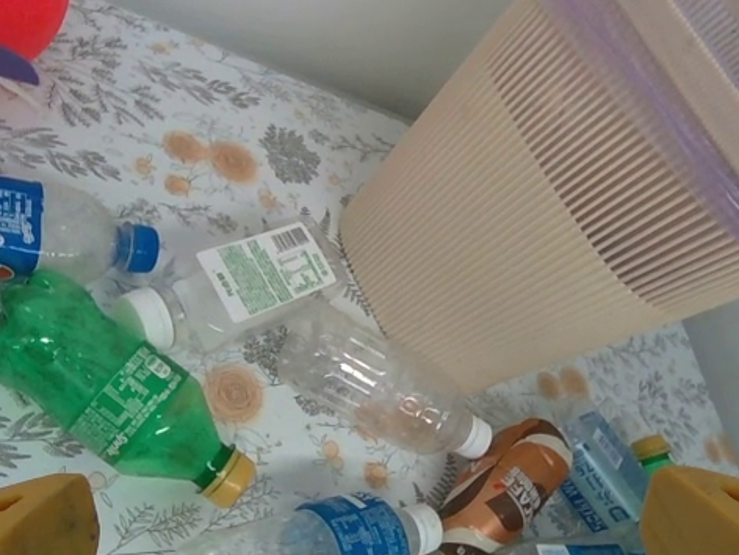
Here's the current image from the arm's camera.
- Sweeping your gaze up the frame from its lower edge, which would you notice first, the brown bottle at column 512, row 475 or the green bottle at column 97, row 375?
- the brown bottle
- A hand reaching in from which edge of the photo is more likely to knock the green bottle at column 97, row 375, left or right?
- left
- In image coordinates where x increases rightward, what sign, negative or positive, does the horizontal displacement from the brown bottle at column 512, row 475 to the green bottle at column 97, row 375 have?
- negative
- Moving your eyes downward from the top of the picture, which do you hit first: the green bottle at column 97, row 375 or the brown bottle at column 512, row 475?
- the green bottle
